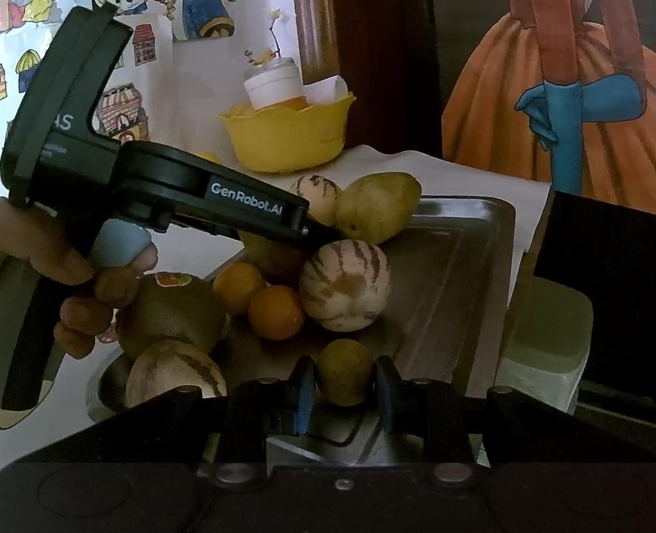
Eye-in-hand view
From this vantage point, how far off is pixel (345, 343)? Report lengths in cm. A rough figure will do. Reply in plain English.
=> Relative to the camera, pixel (345, 343) sits at a depth of 15 cm.
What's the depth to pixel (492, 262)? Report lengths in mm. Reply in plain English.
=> The estimated depth of pixel (492, 262) from the camera is 226 mm.
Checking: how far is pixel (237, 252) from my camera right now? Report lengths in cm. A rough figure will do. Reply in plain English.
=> From the viewpoint of this photo, pixel (237, 252) is 32 cm away.
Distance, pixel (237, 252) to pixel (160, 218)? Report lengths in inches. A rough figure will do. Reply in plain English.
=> Measured in 3D, the distance from pixel (237, 252) to pixel (160, 218) is 6 in.
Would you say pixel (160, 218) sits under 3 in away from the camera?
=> Nope.
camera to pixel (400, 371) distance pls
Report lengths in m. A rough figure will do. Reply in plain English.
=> The distance from the camera to pixel (400, 371) is 0.17 m.
